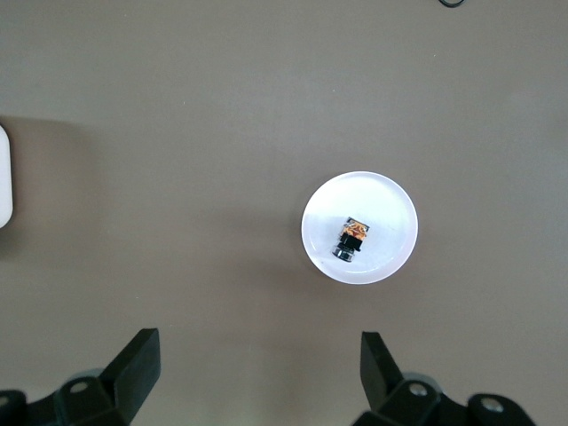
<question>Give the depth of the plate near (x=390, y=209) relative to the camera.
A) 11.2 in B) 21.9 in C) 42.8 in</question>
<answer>B</answer>
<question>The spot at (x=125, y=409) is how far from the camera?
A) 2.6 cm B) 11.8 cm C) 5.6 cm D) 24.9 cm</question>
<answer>B</answer>
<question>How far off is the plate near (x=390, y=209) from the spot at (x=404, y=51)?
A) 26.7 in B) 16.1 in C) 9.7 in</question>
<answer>C</answer>
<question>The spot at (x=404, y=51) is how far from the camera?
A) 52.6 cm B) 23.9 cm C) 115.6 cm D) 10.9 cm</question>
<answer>A</answer>
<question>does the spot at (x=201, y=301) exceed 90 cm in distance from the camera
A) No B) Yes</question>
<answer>A</answer>
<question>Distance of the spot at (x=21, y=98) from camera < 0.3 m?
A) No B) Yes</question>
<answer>A</answer>
